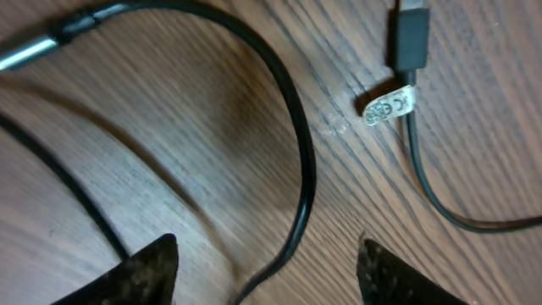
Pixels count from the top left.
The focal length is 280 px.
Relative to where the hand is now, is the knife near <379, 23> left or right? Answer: No knife in view, so I can't say.
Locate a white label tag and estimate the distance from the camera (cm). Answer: <391, 107>, 11.1cm
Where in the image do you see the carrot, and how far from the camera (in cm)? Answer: I can't spot any carrot.
